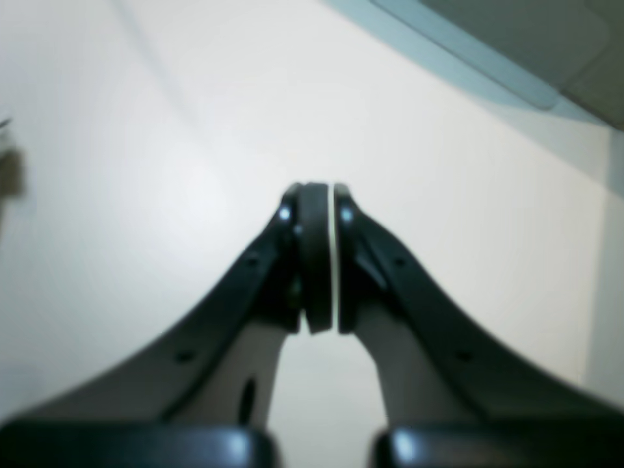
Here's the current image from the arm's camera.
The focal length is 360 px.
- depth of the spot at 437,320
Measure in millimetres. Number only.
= 65
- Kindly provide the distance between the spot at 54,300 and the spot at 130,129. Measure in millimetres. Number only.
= 155
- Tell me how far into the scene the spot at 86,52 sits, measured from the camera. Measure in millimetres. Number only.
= 348
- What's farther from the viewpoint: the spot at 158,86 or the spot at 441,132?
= spot at 441,132
